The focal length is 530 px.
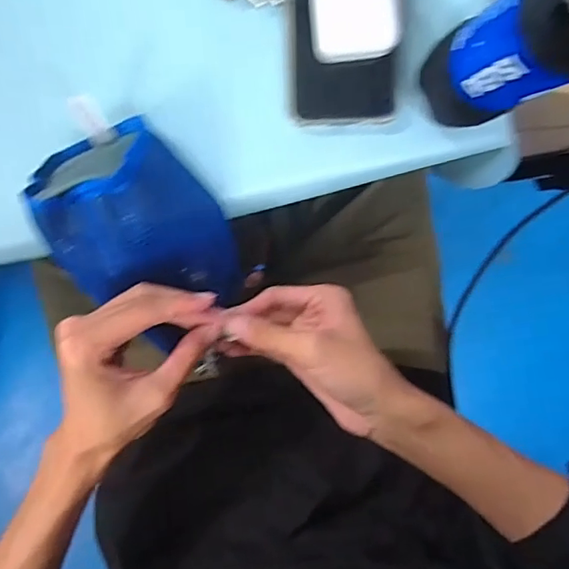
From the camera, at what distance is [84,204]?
334 millimetres

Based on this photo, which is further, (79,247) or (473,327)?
(473,327)

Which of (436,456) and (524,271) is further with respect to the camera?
(524,271)

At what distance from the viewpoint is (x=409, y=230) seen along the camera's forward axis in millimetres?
546

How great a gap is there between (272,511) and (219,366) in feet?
0.433

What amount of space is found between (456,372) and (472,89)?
1.493m

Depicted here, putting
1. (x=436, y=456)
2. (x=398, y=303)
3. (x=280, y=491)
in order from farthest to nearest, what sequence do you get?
(x=398, y=303) → (x=280, y=491) → (x=436, y=456)

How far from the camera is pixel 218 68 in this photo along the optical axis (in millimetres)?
386

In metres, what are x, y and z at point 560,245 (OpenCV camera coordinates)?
(0.710, -0.097, 1.426)

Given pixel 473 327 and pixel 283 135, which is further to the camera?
pixel 473 327

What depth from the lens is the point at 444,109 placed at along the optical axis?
38.8cm

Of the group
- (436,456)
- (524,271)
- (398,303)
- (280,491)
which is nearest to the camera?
(436,456)

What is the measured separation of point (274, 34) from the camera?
0.382 m

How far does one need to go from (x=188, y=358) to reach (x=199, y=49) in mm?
218

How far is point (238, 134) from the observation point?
1.294 ft

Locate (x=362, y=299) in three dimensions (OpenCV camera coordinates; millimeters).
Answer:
(76, 16, 529)

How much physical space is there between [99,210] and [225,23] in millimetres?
162

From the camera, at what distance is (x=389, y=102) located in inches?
15.50

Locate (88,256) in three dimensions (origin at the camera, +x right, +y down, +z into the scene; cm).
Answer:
(-13.6, -1.9, 36.5)

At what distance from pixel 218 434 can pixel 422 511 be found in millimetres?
195

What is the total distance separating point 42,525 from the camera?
352 mm

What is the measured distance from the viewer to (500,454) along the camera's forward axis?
37.5cm

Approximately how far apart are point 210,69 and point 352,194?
0.208 metres
